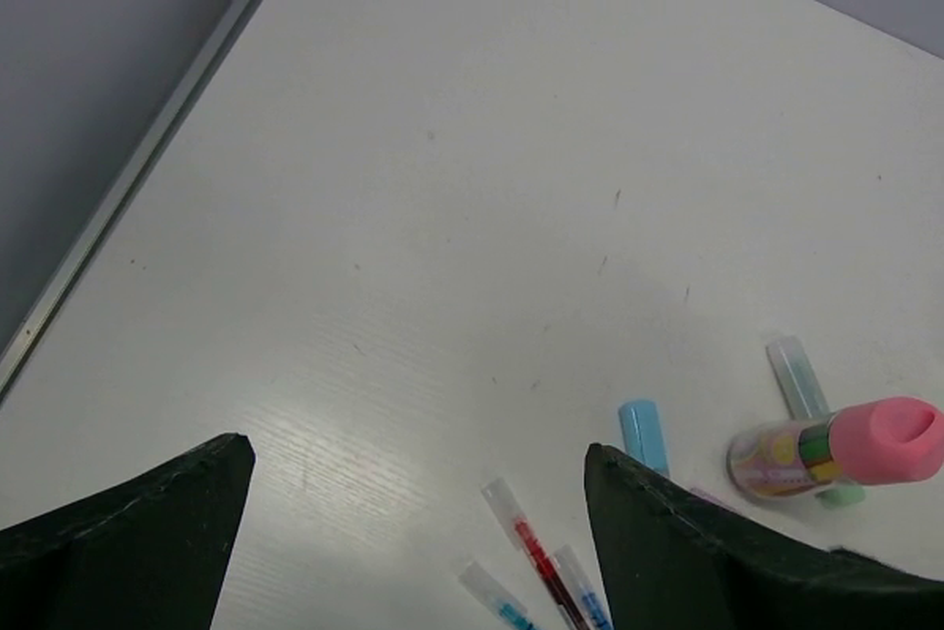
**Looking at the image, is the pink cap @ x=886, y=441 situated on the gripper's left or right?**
right

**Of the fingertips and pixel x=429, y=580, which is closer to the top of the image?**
The fingertips.

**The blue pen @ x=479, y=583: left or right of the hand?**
right

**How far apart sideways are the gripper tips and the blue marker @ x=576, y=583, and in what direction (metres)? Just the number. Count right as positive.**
0.089

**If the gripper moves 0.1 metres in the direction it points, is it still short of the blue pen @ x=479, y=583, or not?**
No.

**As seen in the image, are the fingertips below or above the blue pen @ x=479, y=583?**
Above.

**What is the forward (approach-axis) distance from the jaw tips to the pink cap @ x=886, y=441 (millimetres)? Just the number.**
84

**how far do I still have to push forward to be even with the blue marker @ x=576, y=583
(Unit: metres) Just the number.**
0.064

